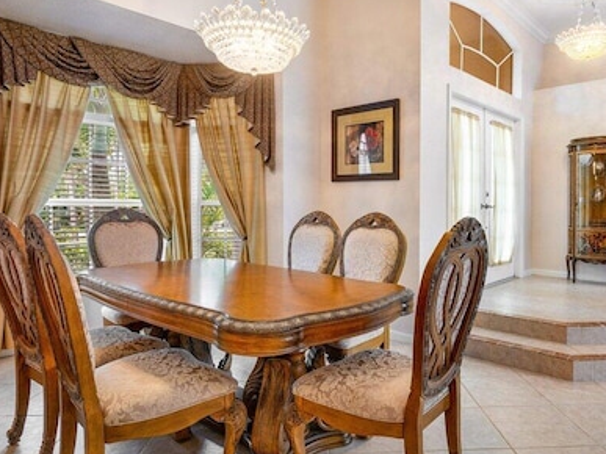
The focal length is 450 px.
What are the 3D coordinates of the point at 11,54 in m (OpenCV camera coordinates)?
(-2.01, -1.22, 3.38)

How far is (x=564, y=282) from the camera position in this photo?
15.7ft

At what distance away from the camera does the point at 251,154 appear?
14.0 ft

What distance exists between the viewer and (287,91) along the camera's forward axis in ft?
13.1

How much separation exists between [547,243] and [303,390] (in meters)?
4.63

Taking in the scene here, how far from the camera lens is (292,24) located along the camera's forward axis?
254cm

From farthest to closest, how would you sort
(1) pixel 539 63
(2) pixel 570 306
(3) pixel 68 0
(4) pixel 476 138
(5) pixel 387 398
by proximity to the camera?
(1) pixel 539 63 > (4) pixel 476 138 > (2) pixel 570 306 > (3) pixel 68 0 > (5) pixel 387 398

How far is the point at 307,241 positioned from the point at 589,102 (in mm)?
4055

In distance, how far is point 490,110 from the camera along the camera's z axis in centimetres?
460

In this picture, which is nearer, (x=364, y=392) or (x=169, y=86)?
(x=364, y=392)

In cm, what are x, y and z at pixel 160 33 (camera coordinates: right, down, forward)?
(-106, -148, 352)

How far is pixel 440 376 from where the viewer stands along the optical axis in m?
1.61

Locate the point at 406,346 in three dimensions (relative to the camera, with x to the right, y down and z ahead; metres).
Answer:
(0.86, 0.98, 3.62)

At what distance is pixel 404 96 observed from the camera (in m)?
3.60

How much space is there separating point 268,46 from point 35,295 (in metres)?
1.62

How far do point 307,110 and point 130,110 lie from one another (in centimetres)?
157

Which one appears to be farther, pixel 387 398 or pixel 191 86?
pixel 191 86

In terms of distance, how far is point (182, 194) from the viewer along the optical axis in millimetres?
4402

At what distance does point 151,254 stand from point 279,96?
5.67ft

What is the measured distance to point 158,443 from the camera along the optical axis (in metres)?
2.27

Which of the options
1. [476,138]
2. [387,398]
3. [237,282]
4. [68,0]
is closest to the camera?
[387,398]

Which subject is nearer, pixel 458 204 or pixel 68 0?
pixel 68 0

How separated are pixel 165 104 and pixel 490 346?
135 inches
